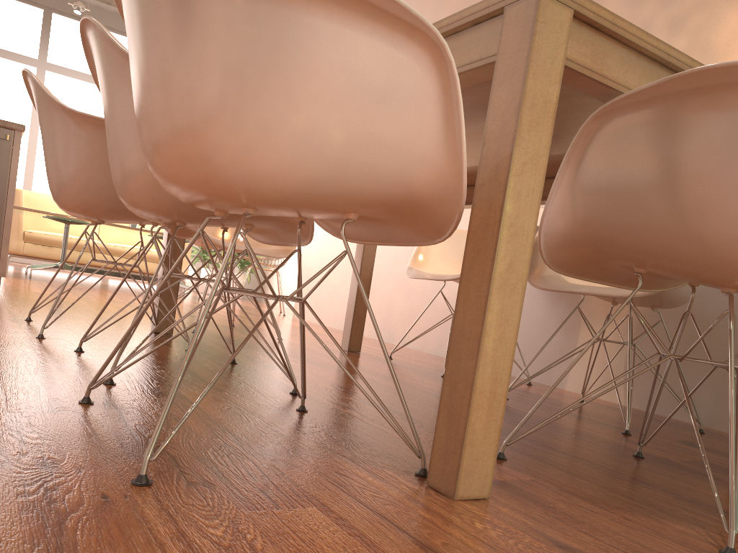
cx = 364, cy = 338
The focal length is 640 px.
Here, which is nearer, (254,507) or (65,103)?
(254,507)

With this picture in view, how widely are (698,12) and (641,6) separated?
308mm

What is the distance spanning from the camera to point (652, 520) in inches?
41.7

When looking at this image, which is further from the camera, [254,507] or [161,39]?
[161,39]

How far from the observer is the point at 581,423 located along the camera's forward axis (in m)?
2.02

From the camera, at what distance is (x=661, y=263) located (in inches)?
45.8

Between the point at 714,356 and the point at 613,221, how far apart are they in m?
1.53

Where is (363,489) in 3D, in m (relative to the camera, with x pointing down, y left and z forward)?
(0.23, 0.00, 0.99)

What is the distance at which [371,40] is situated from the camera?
2.98ft

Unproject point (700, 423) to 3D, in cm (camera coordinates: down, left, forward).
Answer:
(30, -118, 223)

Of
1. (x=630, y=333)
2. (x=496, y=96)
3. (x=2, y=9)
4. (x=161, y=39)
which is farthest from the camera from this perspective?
(x=2, y=9)

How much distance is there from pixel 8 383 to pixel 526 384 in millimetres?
2196

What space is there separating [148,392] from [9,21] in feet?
26.4

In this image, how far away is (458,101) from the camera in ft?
3.15

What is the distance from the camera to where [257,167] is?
0.94 meters

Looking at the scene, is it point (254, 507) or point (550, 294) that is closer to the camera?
point (254, 507)

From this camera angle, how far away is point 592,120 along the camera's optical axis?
1.15m

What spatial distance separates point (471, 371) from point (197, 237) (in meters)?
0.58

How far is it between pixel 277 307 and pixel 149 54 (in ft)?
20.6

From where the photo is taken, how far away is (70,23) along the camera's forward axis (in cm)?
783

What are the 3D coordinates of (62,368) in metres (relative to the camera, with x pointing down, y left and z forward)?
(0.08, 0.75, 1.59)

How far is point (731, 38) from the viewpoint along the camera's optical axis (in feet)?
8.09

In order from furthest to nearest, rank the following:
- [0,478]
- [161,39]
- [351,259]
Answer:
[351,259] → [161,39] → [0,478]
